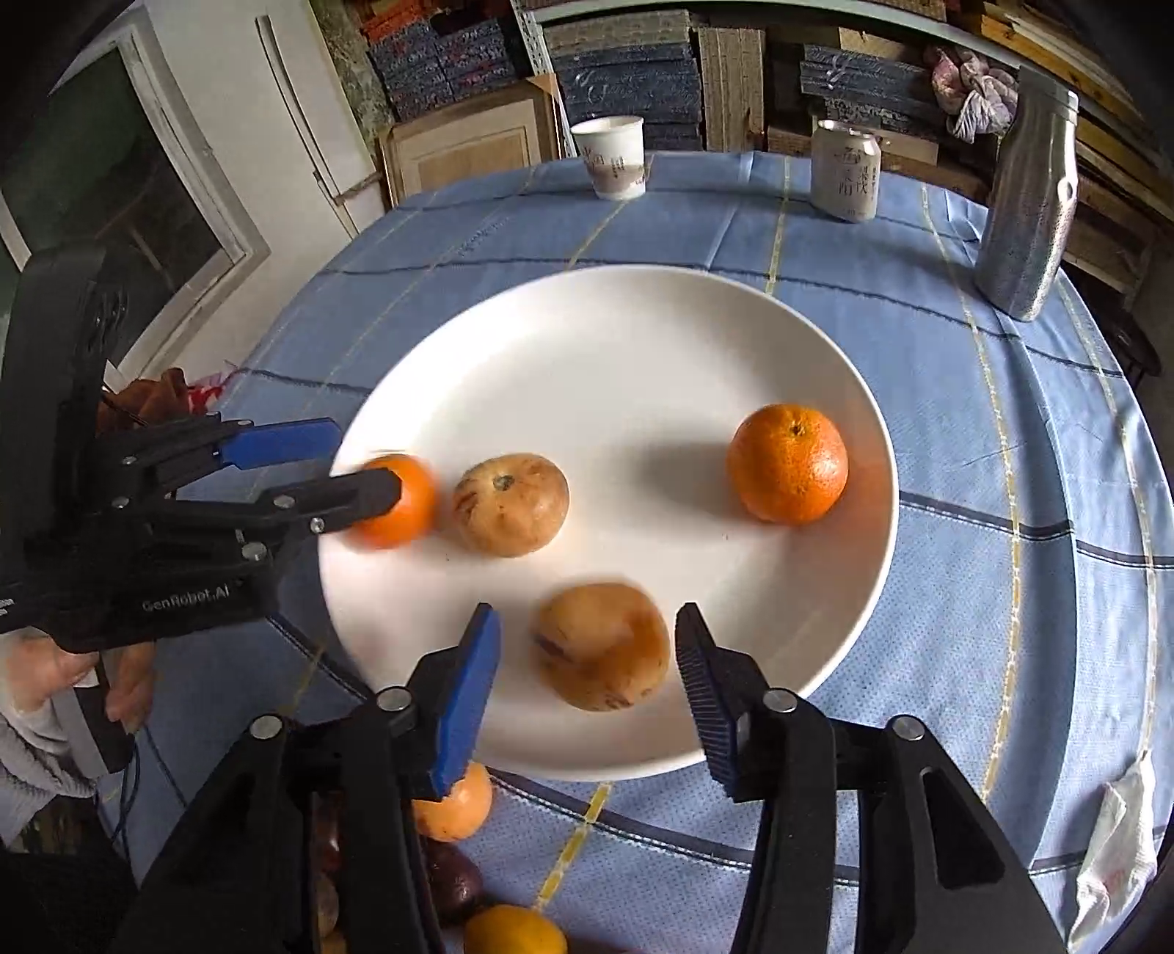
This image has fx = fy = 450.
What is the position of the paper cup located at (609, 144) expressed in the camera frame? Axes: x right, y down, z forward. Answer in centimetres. [1.8, -33.6, 32.8]
